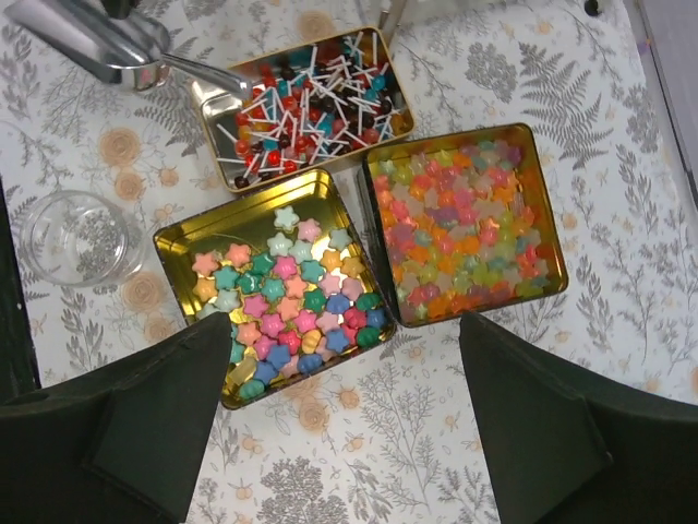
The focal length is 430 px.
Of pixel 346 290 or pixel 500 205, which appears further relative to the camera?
pixel 500 205

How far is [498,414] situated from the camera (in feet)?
0.366

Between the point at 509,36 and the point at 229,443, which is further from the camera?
the point at 509,36

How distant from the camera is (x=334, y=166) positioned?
416mm

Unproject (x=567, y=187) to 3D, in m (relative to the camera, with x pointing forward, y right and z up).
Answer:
(0.471, 0.241, 0.088)

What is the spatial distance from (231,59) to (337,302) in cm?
27.6

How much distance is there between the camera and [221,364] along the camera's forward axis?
0.454ft

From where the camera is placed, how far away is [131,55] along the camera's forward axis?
27.7cm

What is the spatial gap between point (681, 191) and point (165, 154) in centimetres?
56.9

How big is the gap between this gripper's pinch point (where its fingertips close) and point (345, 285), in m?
0.267

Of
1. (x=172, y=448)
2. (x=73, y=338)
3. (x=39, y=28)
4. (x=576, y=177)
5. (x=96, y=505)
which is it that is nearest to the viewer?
(x=96, y=505)

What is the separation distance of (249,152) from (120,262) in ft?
0.544

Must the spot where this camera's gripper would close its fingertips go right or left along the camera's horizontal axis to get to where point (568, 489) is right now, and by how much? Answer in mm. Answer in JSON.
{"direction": "right", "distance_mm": 41}

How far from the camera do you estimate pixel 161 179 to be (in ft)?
1.398

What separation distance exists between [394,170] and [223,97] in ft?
0.625

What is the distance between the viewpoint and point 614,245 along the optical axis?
1.546 ft

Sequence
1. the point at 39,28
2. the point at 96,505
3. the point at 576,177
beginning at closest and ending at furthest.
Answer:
the point at 96,505 → the point at 39,28 → the point at 576,177

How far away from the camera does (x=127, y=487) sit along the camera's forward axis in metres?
0.081

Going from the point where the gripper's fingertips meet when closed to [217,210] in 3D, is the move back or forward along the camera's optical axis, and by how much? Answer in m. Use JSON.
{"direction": "forward", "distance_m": 0.233}

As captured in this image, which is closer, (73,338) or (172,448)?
(172,448)

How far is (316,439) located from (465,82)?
408 mm

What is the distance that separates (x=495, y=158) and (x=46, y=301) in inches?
18.49

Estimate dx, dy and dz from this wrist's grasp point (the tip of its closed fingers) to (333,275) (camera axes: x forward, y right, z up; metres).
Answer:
(0.270, -0.014, 0.011)

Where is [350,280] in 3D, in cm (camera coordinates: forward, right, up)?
(41.7, 0.1, -1.3)

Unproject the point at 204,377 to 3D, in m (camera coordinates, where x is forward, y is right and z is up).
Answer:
(0.122, -0.042, -0.032)

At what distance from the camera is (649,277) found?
0.472 meters

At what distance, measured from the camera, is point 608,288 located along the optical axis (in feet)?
1.529
